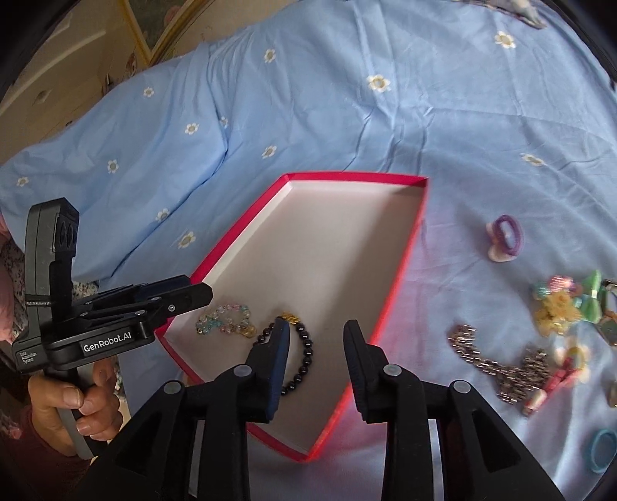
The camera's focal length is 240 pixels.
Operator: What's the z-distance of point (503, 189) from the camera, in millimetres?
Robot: The camera is 208 mm from point (503, 189).
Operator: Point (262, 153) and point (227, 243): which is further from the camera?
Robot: Point (262, 153) is the more distant one.
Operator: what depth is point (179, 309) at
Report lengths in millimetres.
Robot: About 148 mm.
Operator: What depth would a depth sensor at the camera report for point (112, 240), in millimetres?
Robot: It's about 482 mm away.
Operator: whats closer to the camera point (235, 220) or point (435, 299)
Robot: Point (435, 299) is nearer the lens.
